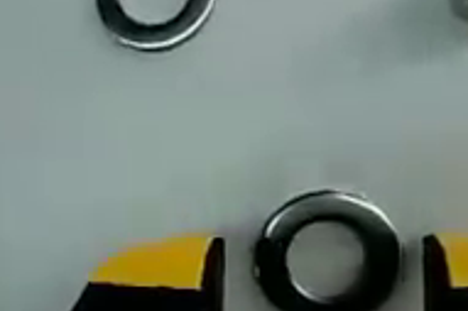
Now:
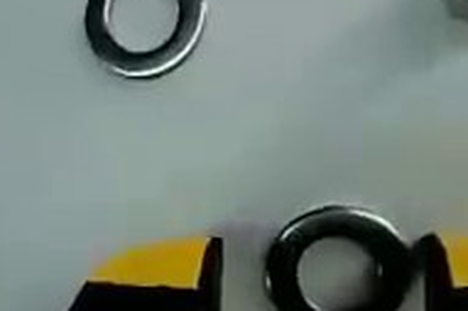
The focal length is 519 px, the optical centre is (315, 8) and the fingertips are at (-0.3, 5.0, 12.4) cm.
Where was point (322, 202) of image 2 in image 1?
[315, 186]
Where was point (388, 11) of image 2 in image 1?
[393, 6]
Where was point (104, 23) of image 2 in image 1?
out of view
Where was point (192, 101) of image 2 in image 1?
[198, 78]
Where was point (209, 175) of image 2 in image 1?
[210, 155]
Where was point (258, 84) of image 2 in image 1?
[262, 65]
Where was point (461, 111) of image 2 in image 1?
[458, 108]
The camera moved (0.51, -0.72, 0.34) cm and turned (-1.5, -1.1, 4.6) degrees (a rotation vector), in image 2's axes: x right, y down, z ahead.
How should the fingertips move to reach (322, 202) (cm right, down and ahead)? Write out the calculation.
In image 1: (315, 186)
Lens distortion: too large to triangulate
Depth ~ 12.7 cm
Right of the camera ~ 0.2 cm
Down from the camera ~ 5.0 cm
From the fingertips = (right, down, depth) - fingertips = (0.2, 5.0, 12.7) - (-0.3, 5.0, 12.4) = (0.5, 0.0, 0.3) cm
Between the fingers? yes
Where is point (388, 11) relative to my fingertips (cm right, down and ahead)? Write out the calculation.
In image 1: (393, 6)
Lens distortion: small
With the camera's turn undone = (393, 6) rotated by (1.5, 1.1, -4.6) degrees = (402, -14)
Shift in y = -14 - 11 = -25 px
Pixels from centre = -14 - 8 = -22 px
Depth = (focal length * move down - pixels from centre * move ahead) / shift = (519 * (-0.72) - (-22) * 0.34) / (-25) = (-373.68 - (-7.48)) / (-25) = -366.2 / (-25) = 14.6 cm
Right of the camera = (x - centre x) * depth / focal length = (388 - 315) * 14.6 / 519 = 2.1 cm
Down from the camera = (y - centre y) * depth / focal length = (11 - 8) * 14.6 / 519 = 0.1 cm
From the fingertips = (right, down, depth) - fingertips = (2.1, 0.1, 14.6) - (-0.3, 5.0, 12.4) = (2.4, -4.9, 2.2) cm
Between the fingers? no
